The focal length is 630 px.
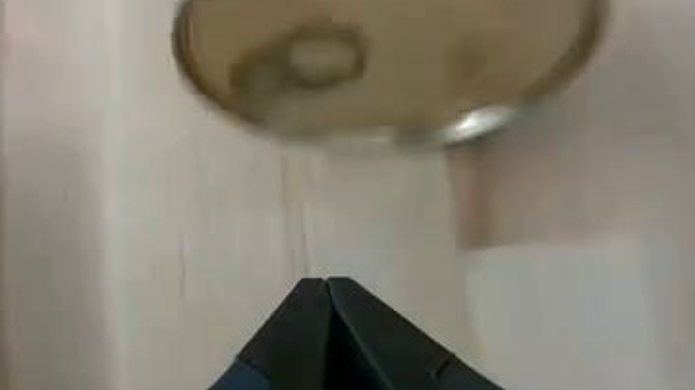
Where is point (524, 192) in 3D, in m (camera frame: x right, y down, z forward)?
(0.045, -0.001, 0.168)

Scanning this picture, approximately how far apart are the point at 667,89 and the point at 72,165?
16.3cm

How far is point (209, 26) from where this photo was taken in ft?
0.373

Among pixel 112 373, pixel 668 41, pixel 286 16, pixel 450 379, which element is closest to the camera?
pixel 450 379

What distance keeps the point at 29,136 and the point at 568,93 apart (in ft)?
0.497

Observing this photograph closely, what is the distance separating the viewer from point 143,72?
17.8 cm

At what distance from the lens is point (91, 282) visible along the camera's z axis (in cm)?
16.1

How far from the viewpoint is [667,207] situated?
0.547ft

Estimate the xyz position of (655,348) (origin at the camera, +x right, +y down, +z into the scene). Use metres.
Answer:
(0.073, 0.037, 0.157)

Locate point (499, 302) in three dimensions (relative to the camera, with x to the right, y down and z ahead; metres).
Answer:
(0.037, 0.027, 0.160)

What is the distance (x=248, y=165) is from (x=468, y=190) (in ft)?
0.193

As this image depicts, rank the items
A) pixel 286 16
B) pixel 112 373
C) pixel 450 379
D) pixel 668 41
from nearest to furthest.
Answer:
pixel 450 379 → pixel 286 16 → pixel 112 373 → pixel 668 41

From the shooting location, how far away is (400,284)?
0.161 m

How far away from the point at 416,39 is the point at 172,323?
3.64 inches

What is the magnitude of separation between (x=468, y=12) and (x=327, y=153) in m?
0.061

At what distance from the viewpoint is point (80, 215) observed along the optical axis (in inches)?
6.54

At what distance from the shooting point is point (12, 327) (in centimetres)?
15.8

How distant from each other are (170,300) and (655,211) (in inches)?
4.94

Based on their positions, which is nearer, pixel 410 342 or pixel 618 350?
pixel 410 342

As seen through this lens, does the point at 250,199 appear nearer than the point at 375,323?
No

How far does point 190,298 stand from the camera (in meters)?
0.160

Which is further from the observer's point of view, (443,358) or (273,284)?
(273,284)

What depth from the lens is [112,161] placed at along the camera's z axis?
0.170m
